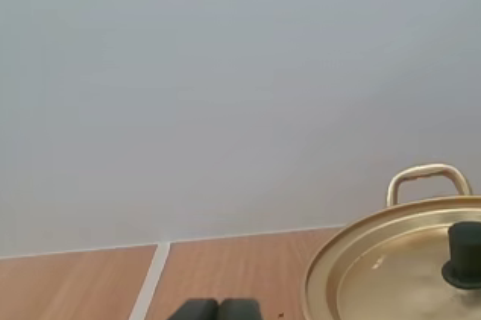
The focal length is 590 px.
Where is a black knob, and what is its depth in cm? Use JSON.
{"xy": [471, 269], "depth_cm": 27.6}
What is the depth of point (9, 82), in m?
0.463
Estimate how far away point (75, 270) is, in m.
0.494
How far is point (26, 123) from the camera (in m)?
0.478
